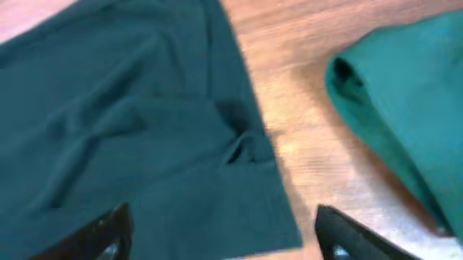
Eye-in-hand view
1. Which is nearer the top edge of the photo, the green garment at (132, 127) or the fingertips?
The green garment at (132, 127).
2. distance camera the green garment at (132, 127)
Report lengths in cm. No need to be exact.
24 cm.
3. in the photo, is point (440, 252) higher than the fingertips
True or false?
False.
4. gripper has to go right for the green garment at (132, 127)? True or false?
False.
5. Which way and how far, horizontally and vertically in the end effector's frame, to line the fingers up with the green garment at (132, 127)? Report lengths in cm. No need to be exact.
10 cm to the left, then 3 cm down.
